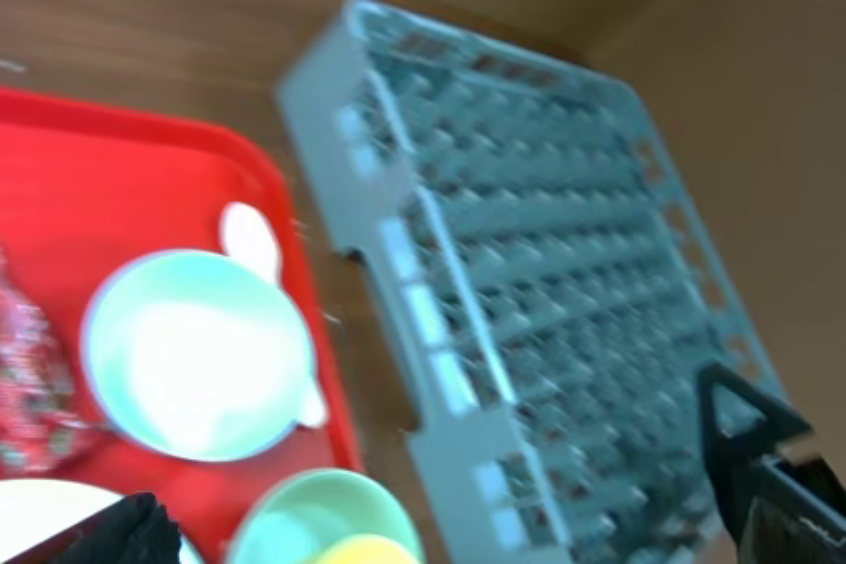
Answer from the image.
**Question:** If the arm reached for the image centre instead of the pale blue bowl at (x=184, y=275), which way would it be off from the pale blue bowl at (x=184, y=275), left or right?
**Answer:** right

**Question:** If the gripper was sweeping leftward in the camera view to line up with the red candy wrapper and stopped now, which describes its error, overshot or stopped short?
**Answer:** stopped short

